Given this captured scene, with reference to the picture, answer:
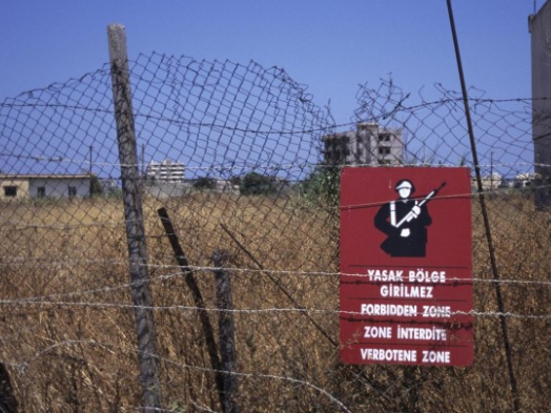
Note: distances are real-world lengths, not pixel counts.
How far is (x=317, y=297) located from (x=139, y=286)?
95 cm

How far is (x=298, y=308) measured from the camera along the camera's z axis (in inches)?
164

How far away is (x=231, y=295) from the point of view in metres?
4.21

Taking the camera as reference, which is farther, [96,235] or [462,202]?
[96,235]

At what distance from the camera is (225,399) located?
13.7 feet

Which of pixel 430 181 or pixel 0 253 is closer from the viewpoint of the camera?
pixel 430 181

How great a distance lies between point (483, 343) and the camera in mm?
4129

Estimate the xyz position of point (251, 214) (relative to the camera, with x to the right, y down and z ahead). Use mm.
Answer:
(-131, 47, 4372)

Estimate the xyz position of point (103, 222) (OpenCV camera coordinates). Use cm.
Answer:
(-95, 9, 442)

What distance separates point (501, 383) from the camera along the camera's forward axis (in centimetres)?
412

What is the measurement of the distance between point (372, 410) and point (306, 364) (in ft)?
1.40

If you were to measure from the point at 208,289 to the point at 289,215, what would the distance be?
67 centimetres

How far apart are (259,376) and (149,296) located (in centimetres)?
71

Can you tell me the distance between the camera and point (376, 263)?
3888 millimetres

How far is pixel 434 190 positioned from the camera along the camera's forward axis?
389 cm

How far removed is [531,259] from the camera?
4.29 m

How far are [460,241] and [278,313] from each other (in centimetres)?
111

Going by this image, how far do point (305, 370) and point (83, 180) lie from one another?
1594mm

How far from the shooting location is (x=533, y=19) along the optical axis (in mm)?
25180

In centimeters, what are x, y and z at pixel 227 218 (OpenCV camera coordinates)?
(-27, 6, 441)
